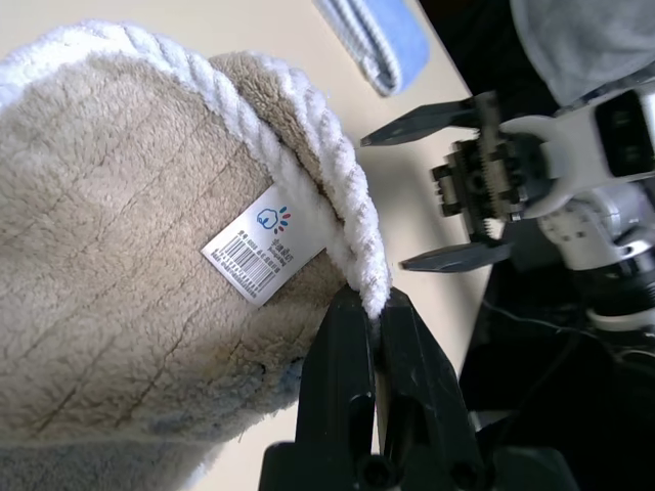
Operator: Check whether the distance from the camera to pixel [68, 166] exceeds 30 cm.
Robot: No
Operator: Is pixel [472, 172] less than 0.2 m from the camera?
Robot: No
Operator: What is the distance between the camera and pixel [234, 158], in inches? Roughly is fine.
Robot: Around 5 in
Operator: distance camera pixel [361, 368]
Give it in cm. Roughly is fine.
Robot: Around 8 cm
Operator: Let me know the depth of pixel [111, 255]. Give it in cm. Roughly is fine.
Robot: Around 13 cm
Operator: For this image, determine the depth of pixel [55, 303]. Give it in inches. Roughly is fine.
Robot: Around 5 in
